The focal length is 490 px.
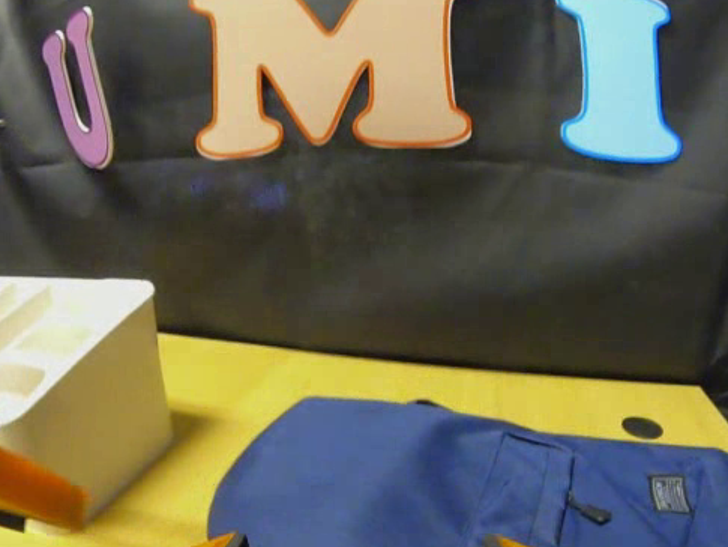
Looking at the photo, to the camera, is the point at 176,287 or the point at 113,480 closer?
the point at 113,480

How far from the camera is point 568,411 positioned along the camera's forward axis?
21.37 inches

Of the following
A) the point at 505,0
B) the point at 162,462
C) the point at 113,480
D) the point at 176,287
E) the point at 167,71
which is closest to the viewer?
the point at 113,480

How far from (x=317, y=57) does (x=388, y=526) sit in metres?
0.61

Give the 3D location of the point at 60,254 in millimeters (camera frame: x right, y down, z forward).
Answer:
(-549, -60, 749)

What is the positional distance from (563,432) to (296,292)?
1.437 feet

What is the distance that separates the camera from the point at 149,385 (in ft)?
1.39

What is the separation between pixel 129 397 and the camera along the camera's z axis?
0.38 m

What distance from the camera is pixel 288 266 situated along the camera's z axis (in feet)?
2.32

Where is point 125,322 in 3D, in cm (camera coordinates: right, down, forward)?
(-20.2, 4.0, 36.9)

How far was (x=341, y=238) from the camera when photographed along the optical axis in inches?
26.80

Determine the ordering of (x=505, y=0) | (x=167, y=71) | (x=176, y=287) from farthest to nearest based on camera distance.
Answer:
(x=176, y=287) > (x=167, y=71) > (x=505, y=0)

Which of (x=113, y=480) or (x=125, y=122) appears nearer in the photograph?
(x=113, y=480)

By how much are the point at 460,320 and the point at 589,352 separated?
20.4 centimetres

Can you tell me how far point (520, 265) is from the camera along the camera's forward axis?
0.64 metres

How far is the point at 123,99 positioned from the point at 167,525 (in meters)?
0.66

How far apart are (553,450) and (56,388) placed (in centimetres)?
40.5

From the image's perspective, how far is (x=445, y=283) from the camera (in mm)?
671

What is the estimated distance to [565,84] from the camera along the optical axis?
1.853ft

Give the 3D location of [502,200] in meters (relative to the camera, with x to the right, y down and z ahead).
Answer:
(0.184, -0.116, 0.627)

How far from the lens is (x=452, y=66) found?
0.58 m

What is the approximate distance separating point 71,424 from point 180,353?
41.4 centimetres
